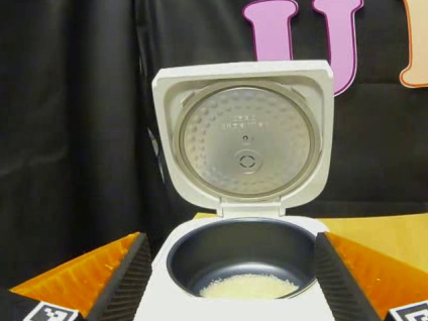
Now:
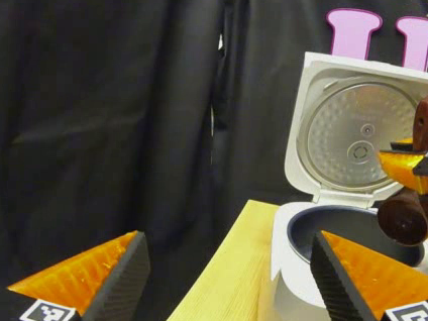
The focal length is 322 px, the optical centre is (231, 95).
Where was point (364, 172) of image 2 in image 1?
[261, 180]
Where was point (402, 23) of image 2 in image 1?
[318, 2]
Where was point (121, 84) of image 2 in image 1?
[33, 126]
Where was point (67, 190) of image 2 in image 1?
[6, 227]
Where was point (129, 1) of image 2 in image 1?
[20, 50]
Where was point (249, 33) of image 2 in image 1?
[163, 49]
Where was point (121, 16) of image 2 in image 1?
[15, 66]
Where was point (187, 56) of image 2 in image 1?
[102, 85]
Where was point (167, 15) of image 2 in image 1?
[67, 52]
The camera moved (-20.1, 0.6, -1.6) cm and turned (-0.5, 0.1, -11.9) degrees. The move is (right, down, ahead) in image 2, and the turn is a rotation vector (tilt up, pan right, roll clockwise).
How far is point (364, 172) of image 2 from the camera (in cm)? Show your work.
In image 1: (261, 180)
Lens distortion: too large to triangulate
Estimated depth ≈ 46.5 cm
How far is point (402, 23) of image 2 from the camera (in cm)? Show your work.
In image 1: (318, 2)
Lens distortion: too large to triangulate
Estimated depth ≈ 80.8 cm
